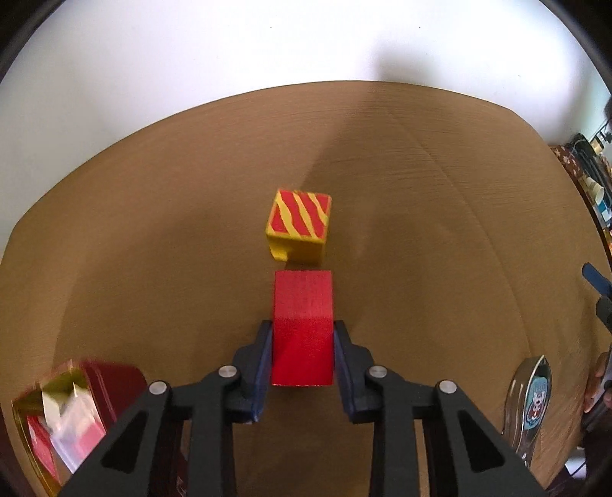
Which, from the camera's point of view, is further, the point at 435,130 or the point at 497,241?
the point at 435,130

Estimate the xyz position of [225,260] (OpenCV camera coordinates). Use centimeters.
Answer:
(-4.6, -0.1, 13.6)

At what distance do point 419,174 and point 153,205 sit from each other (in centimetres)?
21.1

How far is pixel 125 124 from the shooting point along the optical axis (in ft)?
0.672

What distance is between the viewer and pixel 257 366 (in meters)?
0.079

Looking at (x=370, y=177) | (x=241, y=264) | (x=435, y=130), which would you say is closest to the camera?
(x=241, y=264)

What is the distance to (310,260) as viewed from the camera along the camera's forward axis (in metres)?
0.134

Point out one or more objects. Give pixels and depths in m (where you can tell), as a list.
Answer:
- red wooden block (302,298): 0.116 m
- tag (535,398)

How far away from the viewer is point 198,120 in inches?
7.82

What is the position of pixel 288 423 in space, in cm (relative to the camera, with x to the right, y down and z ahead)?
(-0.7, 8.4, 10.2)

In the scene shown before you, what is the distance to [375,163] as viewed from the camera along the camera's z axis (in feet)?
0.541

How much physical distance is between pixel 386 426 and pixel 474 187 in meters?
0.200

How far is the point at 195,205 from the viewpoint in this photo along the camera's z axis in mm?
153

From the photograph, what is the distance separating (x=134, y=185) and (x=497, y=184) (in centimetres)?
34.3

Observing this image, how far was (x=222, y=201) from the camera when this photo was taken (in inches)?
6.02

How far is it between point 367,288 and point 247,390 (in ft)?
0.280

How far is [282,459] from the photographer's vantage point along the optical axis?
0.092 metres

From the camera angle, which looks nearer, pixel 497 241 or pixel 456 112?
pixel 497 241
